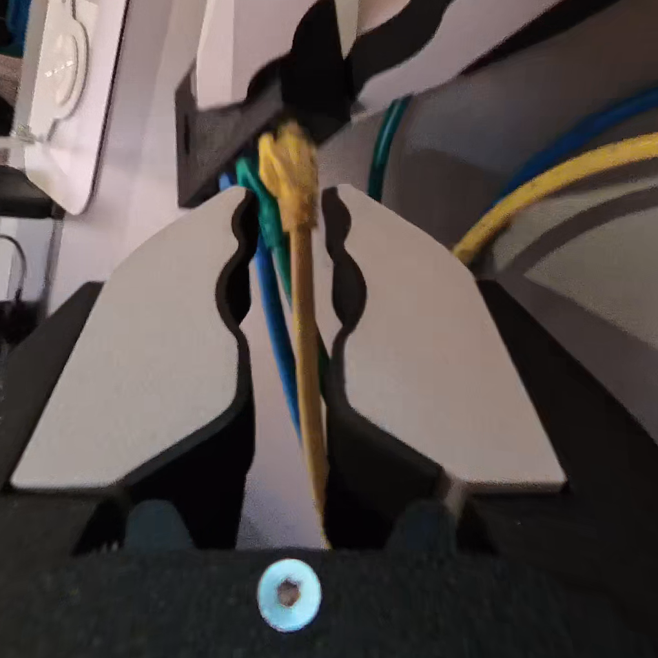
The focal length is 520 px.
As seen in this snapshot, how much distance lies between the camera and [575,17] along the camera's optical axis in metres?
0.120

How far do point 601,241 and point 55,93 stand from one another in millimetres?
444

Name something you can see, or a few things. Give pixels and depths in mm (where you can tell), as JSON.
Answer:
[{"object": "switch", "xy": [215, 143], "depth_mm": 161}, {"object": "yellow plug", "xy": [285, 163], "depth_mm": 137}, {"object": "blue cord", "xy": [272, 298]}, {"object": "green cord", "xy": [262, 203]}, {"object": "yellow cord", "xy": [309, 351]}]

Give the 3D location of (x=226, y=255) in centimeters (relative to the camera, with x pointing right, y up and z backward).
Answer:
(-2.0, 1.5, -9.7)

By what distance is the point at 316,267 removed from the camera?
0.241m

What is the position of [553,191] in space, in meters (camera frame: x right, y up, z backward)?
(0.073, 0.046, -0.168)

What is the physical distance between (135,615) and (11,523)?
0.020 m

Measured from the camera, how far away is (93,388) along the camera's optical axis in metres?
0.075

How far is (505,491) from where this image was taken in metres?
0.068

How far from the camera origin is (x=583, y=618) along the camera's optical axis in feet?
0.180

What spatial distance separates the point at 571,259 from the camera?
16.8 centimetres

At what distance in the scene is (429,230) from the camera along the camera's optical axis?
0.656ft

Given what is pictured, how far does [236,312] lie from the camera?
0.104 m

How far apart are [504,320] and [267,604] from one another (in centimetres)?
5.6
